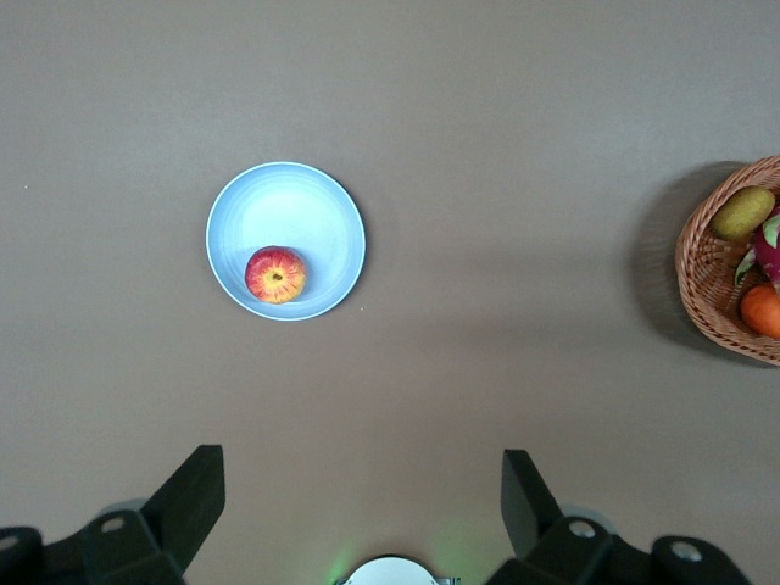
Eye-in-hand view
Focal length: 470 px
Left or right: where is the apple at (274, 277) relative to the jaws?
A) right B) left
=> B)
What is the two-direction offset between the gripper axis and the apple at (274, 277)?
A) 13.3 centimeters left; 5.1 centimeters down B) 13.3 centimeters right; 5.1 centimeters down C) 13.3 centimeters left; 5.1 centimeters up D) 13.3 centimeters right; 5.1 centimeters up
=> C)
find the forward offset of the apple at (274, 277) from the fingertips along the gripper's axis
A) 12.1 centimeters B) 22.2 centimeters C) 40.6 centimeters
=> C)
